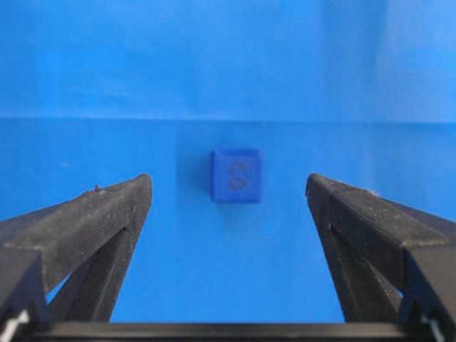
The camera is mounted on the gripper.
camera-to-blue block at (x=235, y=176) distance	34 cm
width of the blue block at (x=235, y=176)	4 cm
